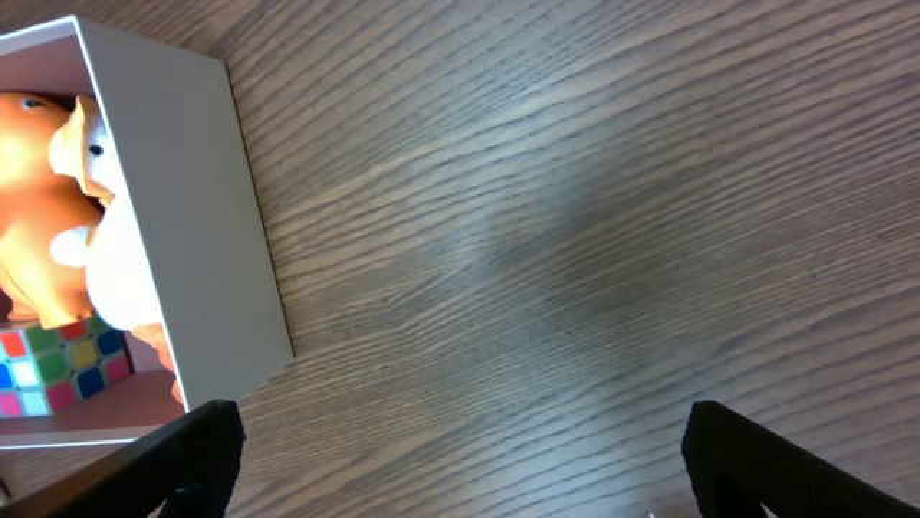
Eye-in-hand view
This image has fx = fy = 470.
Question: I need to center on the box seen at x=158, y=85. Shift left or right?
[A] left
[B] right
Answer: [A]

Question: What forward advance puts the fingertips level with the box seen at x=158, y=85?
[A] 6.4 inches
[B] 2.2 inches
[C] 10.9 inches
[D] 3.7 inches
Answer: [A]

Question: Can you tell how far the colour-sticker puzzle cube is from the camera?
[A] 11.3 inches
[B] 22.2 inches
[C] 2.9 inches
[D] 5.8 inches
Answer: [A]

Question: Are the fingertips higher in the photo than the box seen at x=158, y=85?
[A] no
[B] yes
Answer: [A]

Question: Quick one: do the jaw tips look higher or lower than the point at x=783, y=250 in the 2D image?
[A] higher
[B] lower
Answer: [B]

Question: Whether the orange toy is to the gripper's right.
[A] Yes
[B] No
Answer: [B]

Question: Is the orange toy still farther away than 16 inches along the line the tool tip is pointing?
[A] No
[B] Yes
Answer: [A]

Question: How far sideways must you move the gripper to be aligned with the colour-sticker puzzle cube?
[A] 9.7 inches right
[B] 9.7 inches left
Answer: [B]

